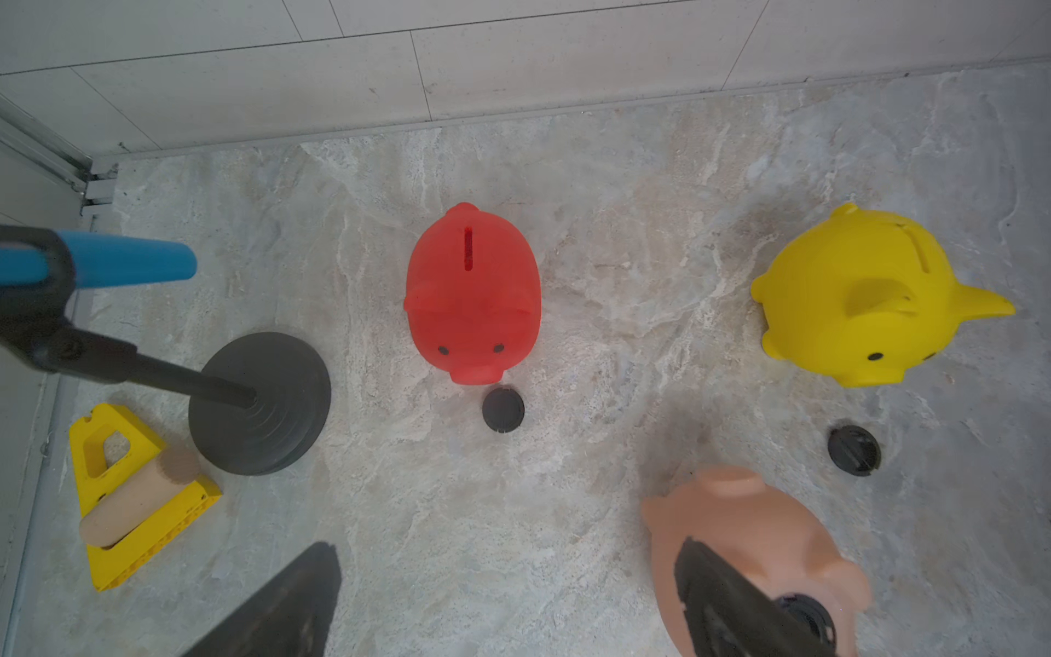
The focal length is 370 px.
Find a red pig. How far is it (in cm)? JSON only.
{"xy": [472, 286], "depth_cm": 23.6}
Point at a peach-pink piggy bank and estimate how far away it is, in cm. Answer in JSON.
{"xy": [761, 530], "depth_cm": 20.0}
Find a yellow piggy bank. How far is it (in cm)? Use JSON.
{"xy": [859, 293], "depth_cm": 23.8}
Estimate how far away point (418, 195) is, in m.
0.358
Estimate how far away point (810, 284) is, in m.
0.263
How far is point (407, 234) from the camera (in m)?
0.348
